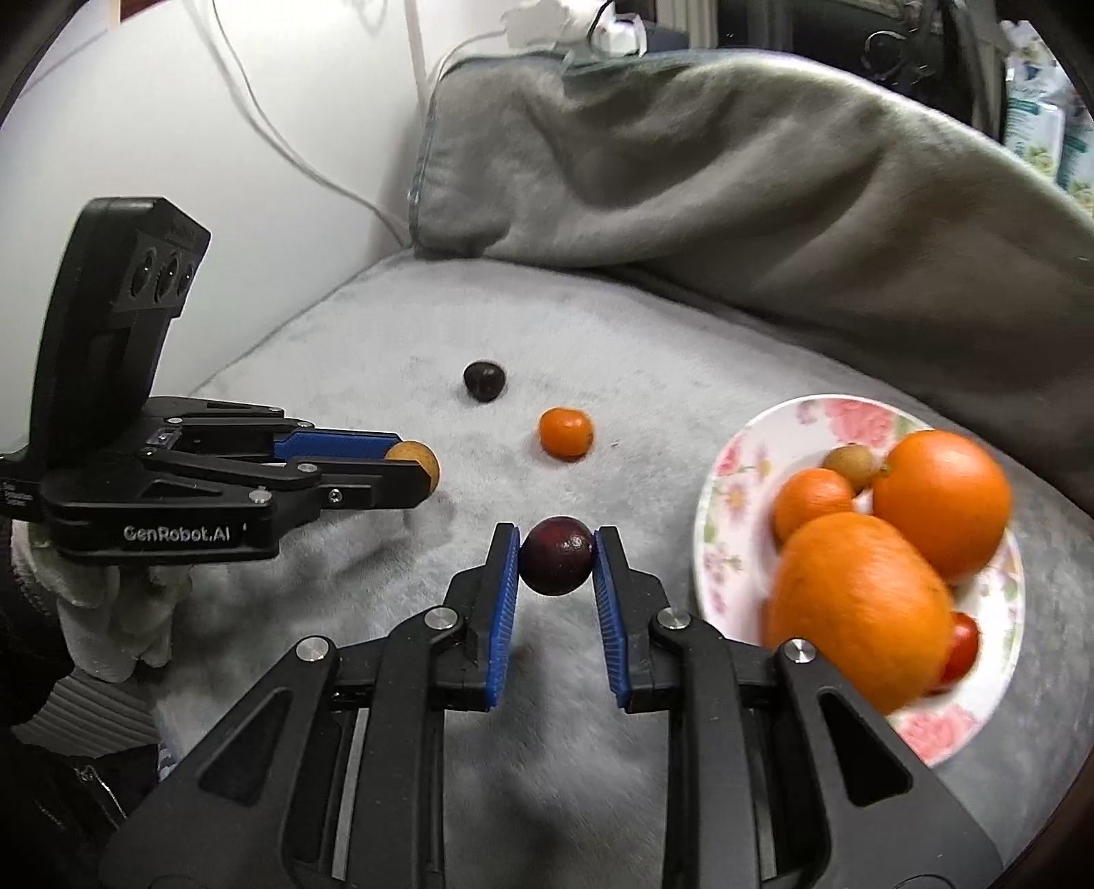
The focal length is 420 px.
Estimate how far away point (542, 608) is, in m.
0.156
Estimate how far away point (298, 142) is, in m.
0.275
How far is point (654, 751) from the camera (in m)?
0.110
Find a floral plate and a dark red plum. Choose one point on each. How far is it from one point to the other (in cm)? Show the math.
Floral plate: pixel (752, 445), depth ≈ 17.0 cm
Dark red plum: pixel (556, 556), depth ≈ 11.4 cm
Gap in the image plane ≈ 9.1 cm
Depth gap = 17.0 − 11.4 = 5.6 cm
Distance = √(gap in the image plane² + depth gap²) = √(9.1² + 5.6²) = 10.7 cm
